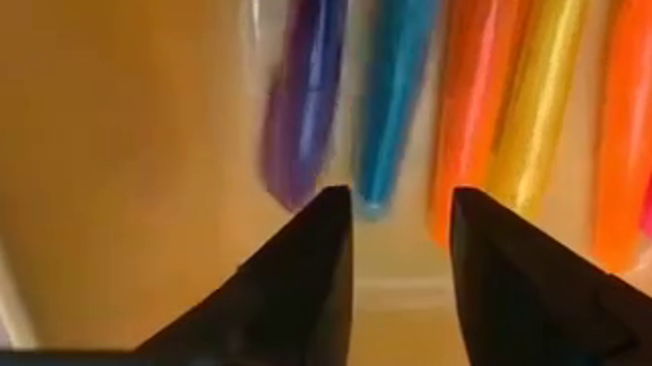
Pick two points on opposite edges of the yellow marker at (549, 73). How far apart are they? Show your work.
Real size ≈ 1.2 cm
Endpoints: (516, 66), (571, 78)
Apparent size = √((571 − 516)² + (78 − 66)²) = 56 px
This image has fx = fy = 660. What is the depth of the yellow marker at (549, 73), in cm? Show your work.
Distance from the camera = focal length × real size / apparent size = 660 × 1.2 / 56 = 14.1 cm
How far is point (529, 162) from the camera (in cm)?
15.1
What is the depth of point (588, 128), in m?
0.156
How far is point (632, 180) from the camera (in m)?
0.156
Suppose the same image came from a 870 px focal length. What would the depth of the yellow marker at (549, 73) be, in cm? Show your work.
Distance from the camera = focal length × real size / apparent size = 870 × 1.2 / 56 = 18.6 cm
